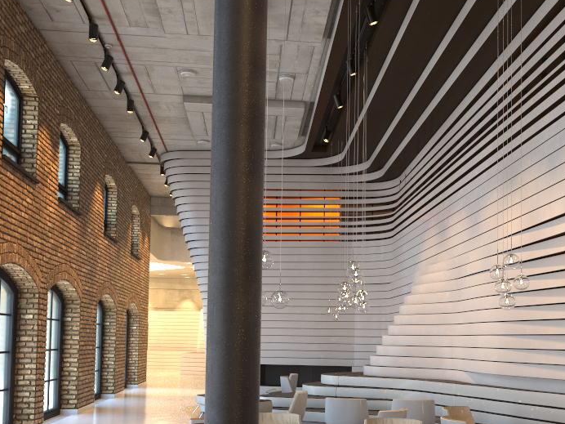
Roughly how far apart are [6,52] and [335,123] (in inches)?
283

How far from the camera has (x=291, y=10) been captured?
10.3m

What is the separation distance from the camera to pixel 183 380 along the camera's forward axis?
25754 millimetres

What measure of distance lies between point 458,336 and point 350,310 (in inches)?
249

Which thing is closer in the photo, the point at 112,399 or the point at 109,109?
the point at 109,109

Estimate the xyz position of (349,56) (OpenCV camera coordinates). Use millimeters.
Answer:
(1098, -2480, 11970)

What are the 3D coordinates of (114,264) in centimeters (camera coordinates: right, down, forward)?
(-411, 130, 1793)

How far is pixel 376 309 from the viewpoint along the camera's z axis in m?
16.9

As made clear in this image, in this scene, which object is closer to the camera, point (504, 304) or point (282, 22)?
point (504, 304)

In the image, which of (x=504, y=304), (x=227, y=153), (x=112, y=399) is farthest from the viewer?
(x=112, y=399)

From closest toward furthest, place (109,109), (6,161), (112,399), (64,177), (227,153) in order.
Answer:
1. (227,153)
2. (6,161)
3. (64,177)
4. (109,109)
5. (112,399)

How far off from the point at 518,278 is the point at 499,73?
3.73 meters

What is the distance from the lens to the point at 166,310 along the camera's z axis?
38.1 metres

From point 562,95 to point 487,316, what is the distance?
11.0 ft

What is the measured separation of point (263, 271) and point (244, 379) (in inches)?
512

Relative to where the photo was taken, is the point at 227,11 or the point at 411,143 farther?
the point at 411,143

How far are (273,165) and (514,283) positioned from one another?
11.0 metres

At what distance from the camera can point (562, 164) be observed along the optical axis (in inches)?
298

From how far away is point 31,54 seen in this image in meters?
11.3

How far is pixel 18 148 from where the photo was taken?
37.4 ft

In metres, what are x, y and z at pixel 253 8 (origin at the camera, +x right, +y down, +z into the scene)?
(-0.19, -1.40, 5.23)

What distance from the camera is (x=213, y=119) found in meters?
5.17

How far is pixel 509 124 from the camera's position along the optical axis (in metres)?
9.35
